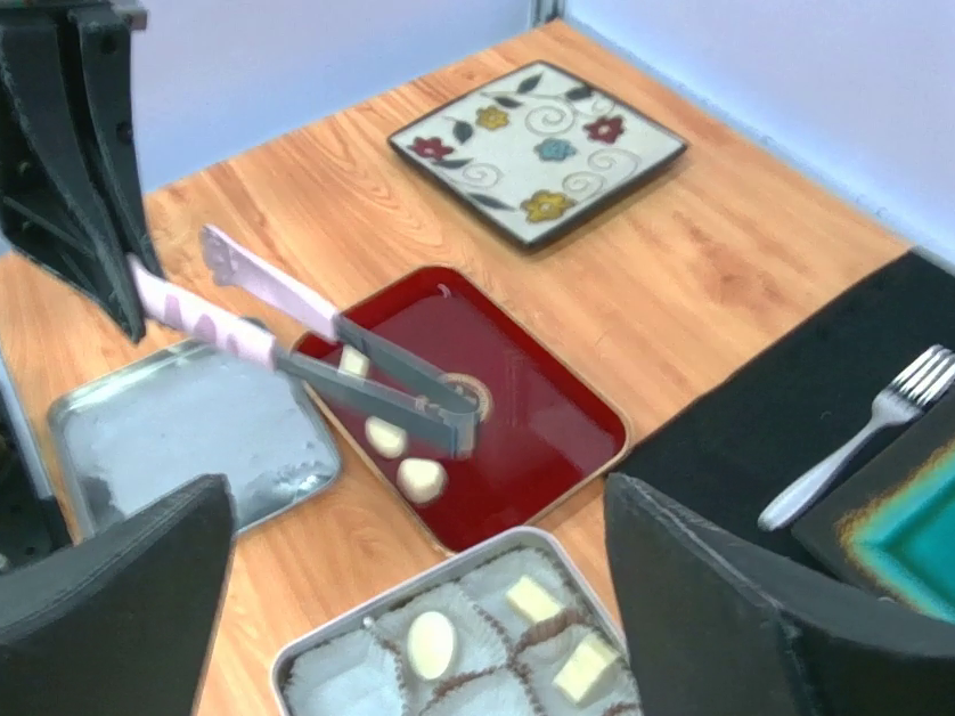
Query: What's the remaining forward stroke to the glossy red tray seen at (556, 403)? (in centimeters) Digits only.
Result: 27.5
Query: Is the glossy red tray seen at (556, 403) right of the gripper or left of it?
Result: right
